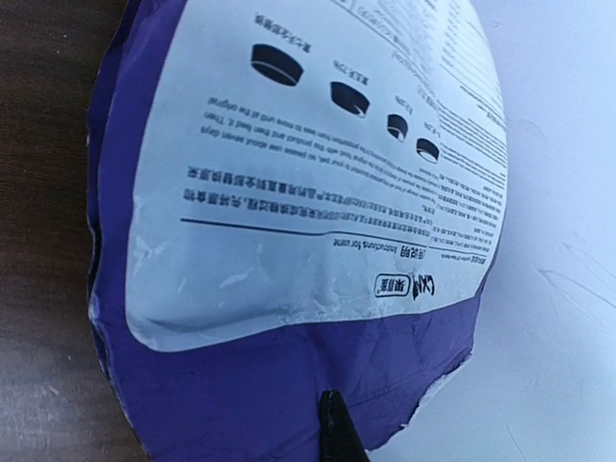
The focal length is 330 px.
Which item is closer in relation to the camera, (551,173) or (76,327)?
(76,327)

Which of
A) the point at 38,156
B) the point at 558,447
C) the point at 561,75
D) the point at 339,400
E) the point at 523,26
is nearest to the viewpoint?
the point at 339,400

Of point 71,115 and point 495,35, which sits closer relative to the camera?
point 71,115

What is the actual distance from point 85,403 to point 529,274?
0.350 meters

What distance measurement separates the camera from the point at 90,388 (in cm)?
12.5

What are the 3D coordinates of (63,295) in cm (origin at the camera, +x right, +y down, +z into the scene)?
(-11.6, 3.1, 11.9)

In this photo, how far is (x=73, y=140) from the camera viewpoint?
4.74 inches

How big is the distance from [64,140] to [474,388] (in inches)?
14.84

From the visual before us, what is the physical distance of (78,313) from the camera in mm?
124

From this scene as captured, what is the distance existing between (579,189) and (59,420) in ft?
1.359

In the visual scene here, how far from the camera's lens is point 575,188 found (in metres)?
0.232

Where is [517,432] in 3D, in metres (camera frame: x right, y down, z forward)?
(0.200, 0.199, 0.232)

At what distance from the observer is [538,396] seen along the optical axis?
0.228 meters

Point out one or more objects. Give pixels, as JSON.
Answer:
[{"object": "white printed panel", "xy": [290, 192]}]

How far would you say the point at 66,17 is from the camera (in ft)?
0.349

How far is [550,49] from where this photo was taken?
0.246 metres

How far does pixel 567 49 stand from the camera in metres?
0.232
